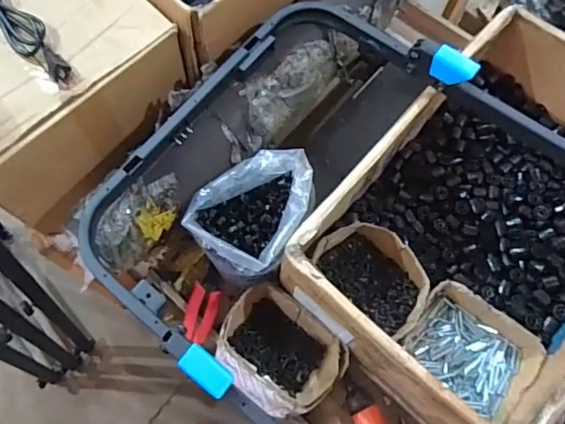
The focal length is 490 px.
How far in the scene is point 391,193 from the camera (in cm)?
79.9

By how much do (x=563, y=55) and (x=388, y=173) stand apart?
30.1 cm

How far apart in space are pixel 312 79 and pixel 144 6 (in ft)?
0.85

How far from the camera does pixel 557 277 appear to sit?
0.74m

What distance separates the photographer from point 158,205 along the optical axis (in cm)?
63.6

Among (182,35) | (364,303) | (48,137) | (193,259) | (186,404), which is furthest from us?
(186,404)

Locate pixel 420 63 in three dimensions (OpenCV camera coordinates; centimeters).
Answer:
(18.0, -19.8, 66.3)

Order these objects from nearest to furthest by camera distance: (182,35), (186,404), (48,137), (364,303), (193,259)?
(48,137) < (182,35) < (364,303) < (193,259) < (186,404)

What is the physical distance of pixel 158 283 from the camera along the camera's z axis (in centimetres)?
78.0

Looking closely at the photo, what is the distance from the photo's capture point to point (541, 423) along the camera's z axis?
22.36 inches

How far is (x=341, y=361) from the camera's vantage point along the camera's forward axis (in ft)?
2.33

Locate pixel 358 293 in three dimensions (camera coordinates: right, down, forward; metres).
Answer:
(0.107, 0.118, 0.741)

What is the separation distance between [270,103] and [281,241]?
0.652 ft

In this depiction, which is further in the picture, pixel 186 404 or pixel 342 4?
pixel 186 404

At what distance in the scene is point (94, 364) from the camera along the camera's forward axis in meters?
1.35

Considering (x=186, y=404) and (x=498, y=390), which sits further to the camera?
(x=186, y=404)

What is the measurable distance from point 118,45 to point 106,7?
0.07 metres

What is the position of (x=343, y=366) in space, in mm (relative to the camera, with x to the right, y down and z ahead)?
(81, 213, 708)

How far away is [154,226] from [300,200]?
0.659 ft

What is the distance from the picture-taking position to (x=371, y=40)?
27.48 inches

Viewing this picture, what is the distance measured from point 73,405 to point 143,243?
888mm

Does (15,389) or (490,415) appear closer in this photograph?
(490,415)

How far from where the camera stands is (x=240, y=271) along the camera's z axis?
2.197 ft
